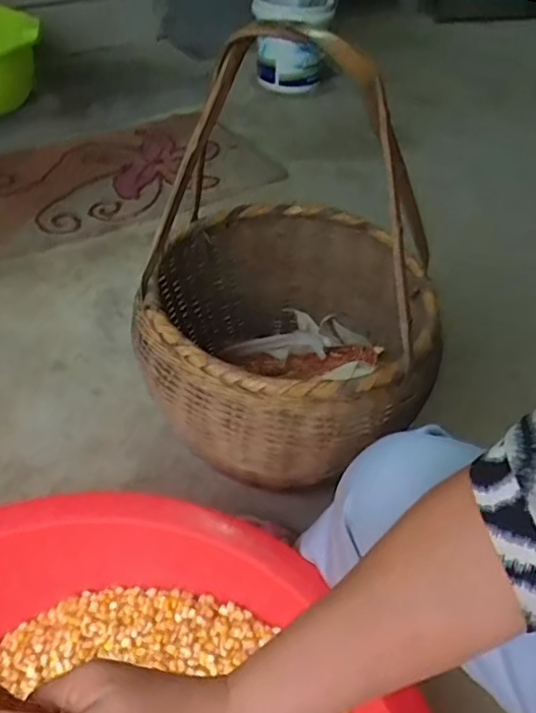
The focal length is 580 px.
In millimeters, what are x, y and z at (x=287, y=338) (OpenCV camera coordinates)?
(32, -30, 953)

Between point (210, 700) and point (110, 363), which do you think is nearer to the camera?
point (210, 700)

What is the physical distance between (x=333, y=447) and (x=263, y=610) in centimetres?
19.7

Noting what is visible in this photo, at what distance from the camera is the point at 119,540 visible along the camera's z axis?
2.154ft

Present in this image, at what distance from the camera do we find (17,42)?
4.582 ft

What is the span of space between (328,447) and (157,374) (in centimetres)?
22.3

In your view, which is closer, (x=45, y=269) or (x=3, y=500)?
(x=3, y=500)

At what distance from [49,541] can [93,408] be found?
0.349m

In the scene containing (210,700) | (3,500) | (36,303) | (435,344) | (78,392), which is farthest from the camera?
(36,303)

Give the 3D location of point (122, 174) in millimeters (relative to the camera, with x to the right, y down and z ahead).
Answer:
(-384, -482, 1519)

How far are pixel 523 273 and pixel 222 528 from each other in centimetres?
106.4

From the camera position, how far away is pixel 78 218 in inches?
54.43

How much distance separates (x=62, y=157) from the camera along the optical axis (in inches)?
59.10

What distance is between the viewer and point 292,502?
916 mm

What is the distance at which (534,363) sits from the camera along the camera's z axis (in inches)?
45.27

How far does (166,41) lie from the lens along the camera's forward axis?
177.8 cm

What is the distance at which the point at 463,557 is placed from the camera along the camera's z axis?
0.291m

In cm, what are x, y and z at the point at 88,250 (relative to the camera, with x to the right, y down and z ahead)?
(-40.3, -23.9, 129.8)

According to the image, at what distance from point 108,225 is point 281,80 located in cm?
84.4

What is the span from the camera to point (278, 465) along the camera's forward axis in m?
0.693

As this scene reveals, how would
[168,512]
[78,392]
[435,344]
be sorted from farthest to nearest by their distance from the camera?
1. [78,392]
2. [435,344]
3. [168,512]

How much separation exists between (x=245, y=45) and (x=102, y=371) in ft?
2.052

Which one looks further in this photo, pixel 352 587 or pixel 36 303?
pixel 36 303
